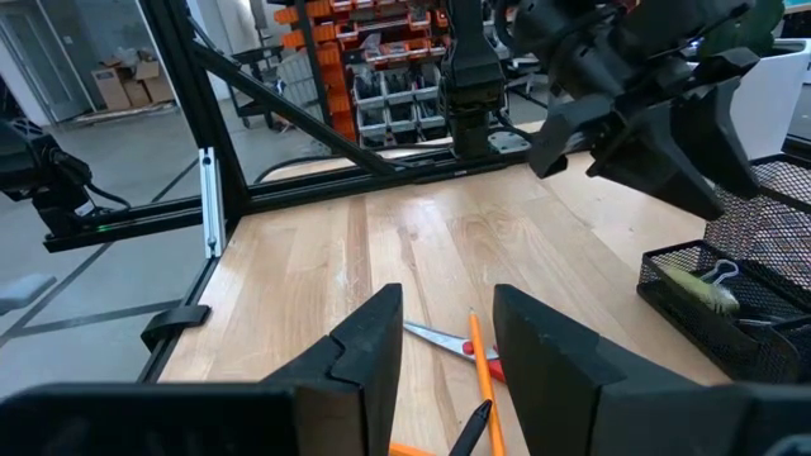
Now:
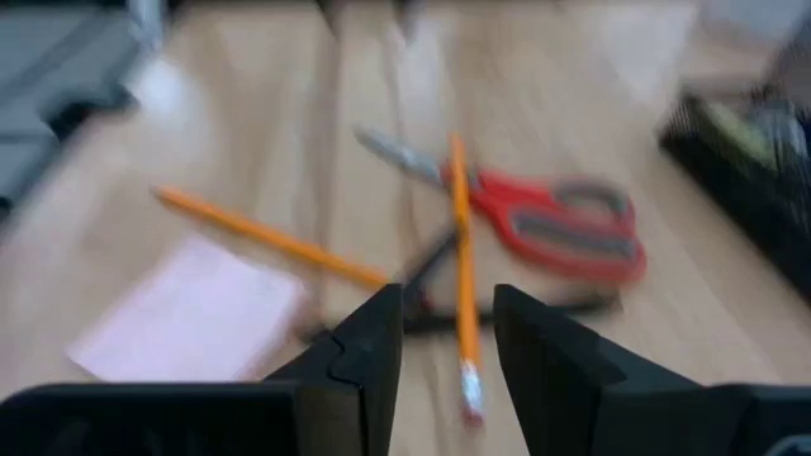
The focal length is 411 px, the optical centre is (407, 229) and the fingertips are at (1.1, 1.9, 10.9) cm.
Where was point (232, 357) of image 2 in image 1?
out of view
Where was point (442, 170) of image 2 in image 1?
[465, 346]
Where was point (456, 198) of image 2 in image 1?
[480, 372]
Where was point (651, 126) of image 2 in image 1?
[632, 283]
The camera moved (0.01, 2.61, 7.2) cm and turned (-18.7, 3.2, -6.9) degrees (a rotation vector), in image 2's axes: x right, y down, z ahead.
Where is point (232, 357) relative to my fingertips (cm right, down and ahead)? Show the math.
Same point in image 1: out of view, so can't triangulate
Depth by eye ≈ 17.3 cm
Right of the camera = (x - centre x) × depth / focal length = (232 - 407) × 17.3 / 411 = -7.4 cm
Down from the camera = (y - centre y) × depth / focal length = (357 - 229) × 17.3 / 411 = 5.4 cm
From the fingertips = (right, down, depth) - fingertips = (-7.4, 5.4, 17.3) - (1.1, 1.9, 10.9) = (-8.5, 3.5, 6.4) cm
Would the fingertips close on that exact spot? no
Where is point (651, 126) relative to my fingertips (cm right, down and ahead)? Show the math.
Same point in image 1: (632, 283)
Lens distortion: small
Without the rotation = (632, 283) rotated by (18.7, -3.2, 6.9) degrees = (603, 173)
Parallax in x = 603 - 651 = -48 px
Pixels from centre = 603 - 407 = 196 px
Depth = (focal length × move right - pixels from centre × move ahead) / parallax = (411 × 0.01 - 196 × 7.2) / (-48) = (4.11 - 1411.2) / (-48) = -1407.09 / (-48) = 29.3 cm
Right of the camera ≈ 17.6 cm
Down from the camera ≈ -7.5 cm
From the fingertips = (right, down, depth) - fingertips = (17.6, -7.5, 29.3) - (1.1, 1.9, 10.9) = (16.5, -9.4, 18.4) cm
Would the fingertips close on that exact spot? no
